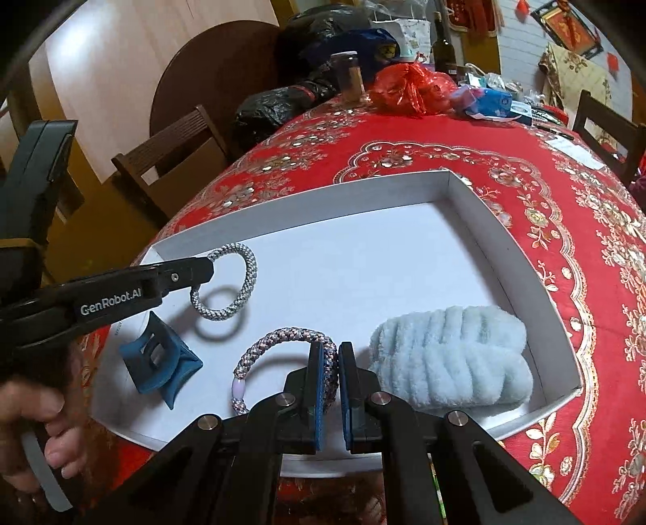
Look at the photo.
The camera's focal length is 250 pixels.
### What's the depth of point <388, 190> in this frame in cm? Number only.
21.5

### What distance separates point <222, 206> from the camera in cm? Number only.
32.7

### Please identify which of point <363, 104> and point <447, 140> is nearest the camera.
point <447, 140>

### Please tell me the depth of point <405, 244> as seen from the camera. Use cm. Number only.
19.2

